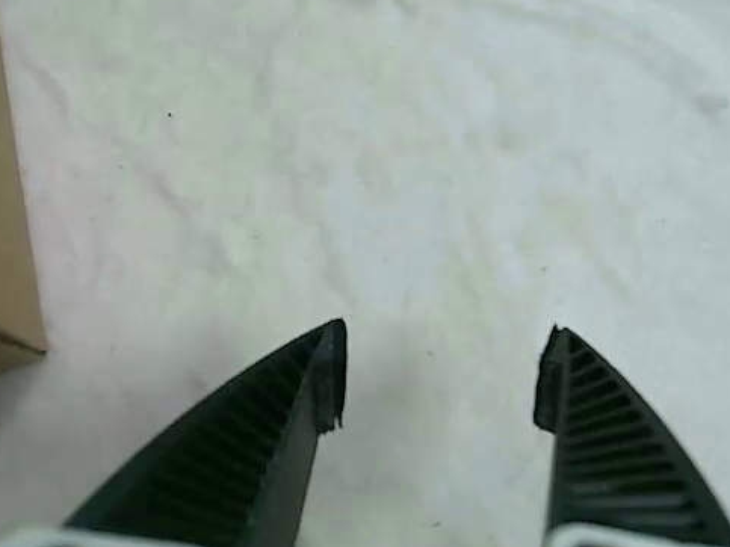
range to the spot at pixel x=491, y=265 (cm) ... 18.4
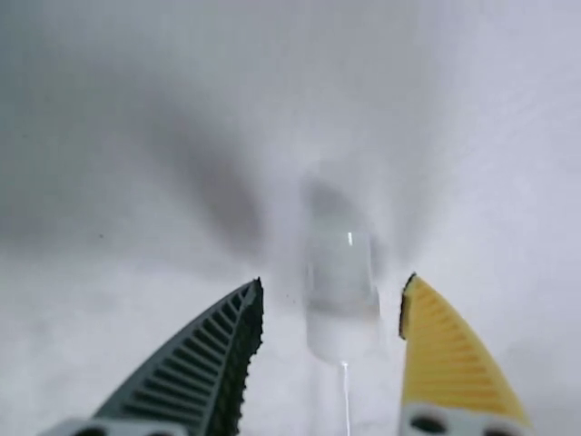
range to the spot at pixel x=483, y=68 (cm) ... 11.9
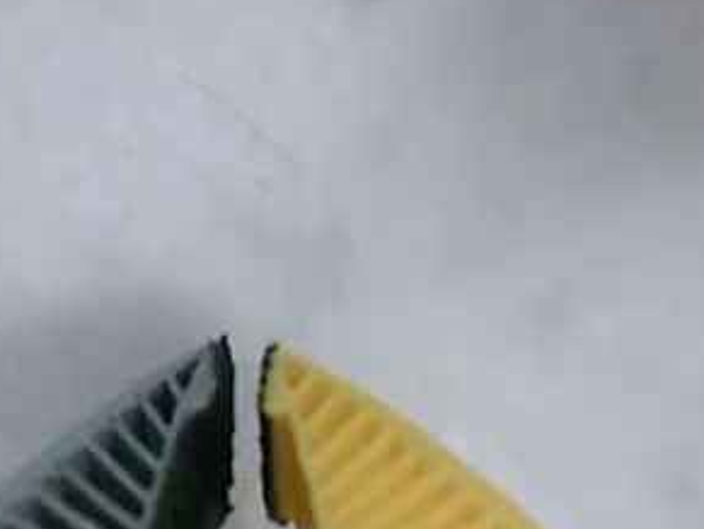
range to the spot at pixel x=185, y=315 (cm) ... 17.4
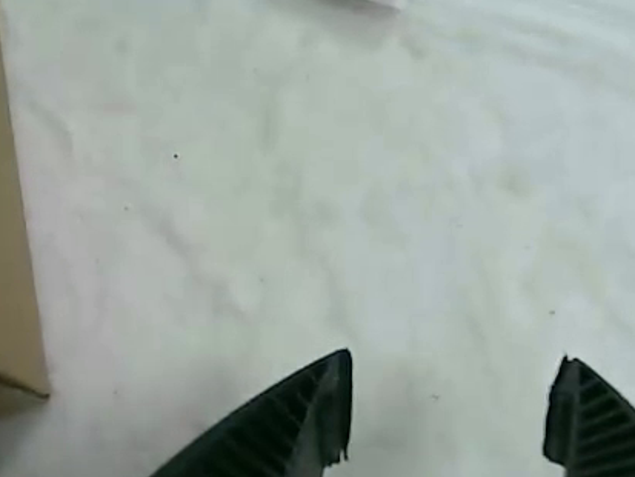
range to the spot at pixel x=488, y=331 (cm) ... 17.8
